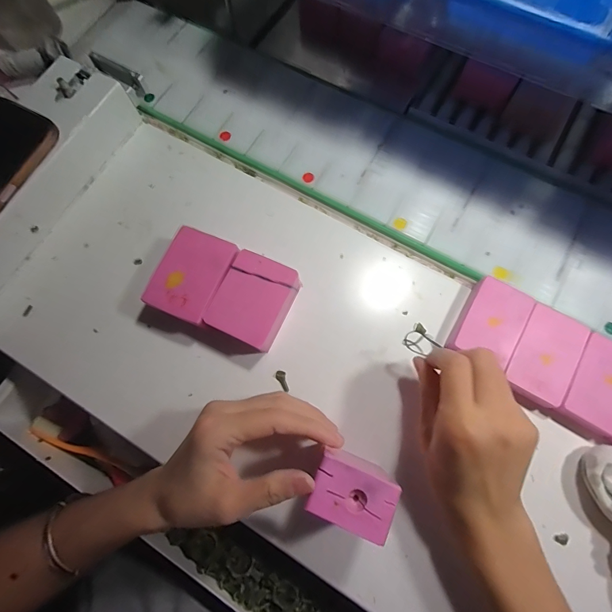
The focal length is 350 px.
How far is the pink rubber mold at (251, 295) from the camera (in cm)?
28.6
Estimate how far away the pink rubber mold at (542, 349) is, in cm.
27.1
